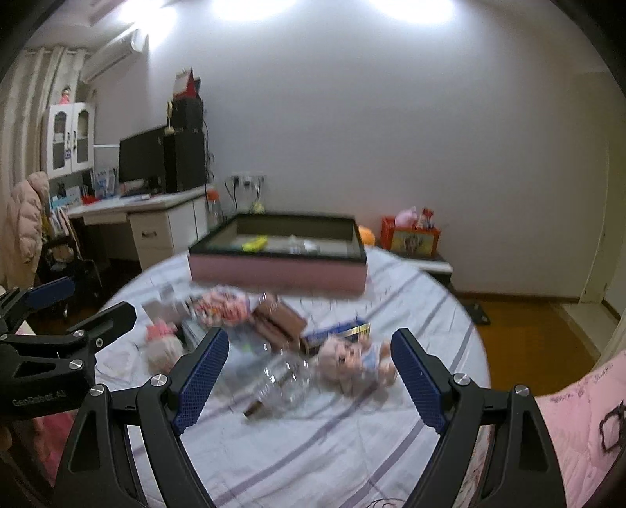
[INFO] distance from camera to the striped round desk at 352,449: 13.9 centimetres
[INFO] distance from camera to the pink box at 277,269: 34.3 centimetres
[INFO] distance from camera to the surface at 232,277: 35.6 centimetres
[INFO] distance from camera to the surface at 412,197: 133.6 centimetres
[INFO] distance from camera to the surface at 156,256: 111.2 centimetres
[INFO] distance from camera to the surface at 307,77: 109.4 centimetres
